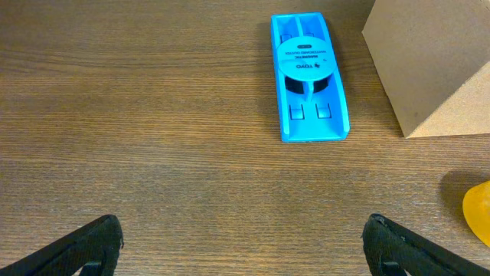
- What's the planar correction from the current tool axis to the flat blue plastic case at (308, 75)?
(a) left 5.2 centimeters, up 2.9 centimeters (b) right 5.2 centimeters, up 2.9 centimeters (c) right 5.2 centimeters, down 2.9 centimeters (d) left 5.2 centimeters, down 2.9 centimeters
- (b) right 5.2 centimeters, up 2.9 centimeters
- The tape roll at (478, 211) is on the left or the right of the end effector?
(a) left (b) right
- (b) right
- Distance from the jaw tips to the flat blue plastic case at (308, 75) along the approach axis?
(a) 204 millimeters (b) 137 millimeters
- (b) 137 millimeters
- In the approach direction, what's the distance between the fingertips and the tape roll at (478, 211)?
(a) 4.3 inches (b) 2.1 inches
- (b) 2.1 inches
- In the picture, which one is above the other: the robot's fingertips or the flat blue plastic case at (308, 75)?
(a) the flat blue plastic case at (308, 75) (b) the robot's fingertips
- (a) the flat blue plastic case at (308, 75)
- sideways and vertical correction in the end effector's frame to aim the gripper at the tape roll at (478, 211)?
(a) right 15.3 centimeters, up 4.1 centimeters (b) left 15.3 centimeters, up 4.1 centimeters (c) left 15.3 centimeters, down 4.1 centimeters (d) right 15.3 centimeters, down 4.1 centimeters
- (d) right 15.3 centimeters, down 4.1 centimeters
